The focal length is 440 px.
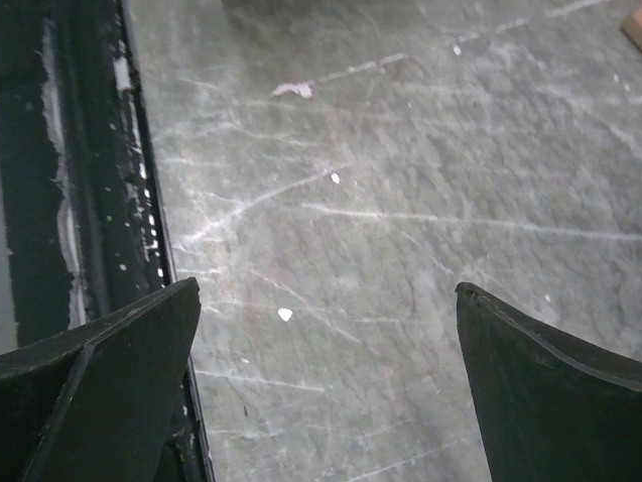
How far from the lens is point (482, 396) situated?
120 mm

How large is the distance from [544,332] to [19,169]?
0.401 metres

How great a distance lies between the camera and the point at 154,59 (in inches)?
14.69

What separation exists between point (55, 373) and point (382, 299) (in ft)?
0.804

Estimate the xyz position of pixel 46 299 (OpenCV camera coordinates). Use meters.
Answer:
(-0.203, 0.044, 0.332)

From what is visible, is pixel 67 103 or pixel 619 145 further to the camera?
pixel 67 103

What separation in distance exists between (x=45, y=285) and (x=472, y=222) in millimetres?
319

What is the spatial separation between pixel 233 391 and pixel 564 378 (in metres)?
0.265

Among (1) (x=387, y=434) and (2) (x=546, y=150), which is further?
(2) (x=546, y=150)

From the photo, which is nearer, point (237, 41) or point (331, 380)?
point (331, 380)

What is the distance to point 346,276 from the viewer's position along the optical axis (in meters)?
0.313

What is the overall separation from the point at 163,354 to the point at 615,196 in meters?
0.317

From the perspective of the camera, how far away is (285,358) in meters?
0.306

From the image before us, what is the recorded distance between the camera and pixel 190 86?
1.191ft

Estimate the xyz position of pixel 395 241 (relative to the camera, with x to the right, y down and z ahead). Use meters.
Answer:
(0.054, 0.000, 0.314)

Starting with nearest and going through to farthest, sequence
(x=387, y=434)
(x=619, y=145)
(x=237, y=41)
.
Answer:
(x=387, y=434)
(x=619, y=145)
(x=237, y=41)

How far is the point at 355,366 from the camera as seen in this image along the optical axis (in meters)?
0.298

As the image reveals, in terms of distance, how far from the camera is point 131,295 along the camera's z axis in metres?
0.328

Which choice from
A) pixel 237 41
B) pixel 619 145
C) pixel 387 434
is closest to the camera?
pixel 387 434

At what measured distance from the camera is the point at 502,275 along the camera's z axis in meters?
0.300

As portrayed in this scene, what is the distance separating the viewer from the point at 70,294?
1.083 ft

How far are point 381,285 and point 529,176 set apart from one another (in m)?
0.135

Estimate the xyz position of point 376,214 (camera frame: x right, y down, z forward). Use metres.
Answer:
(0.041, -0.020, 0.320)
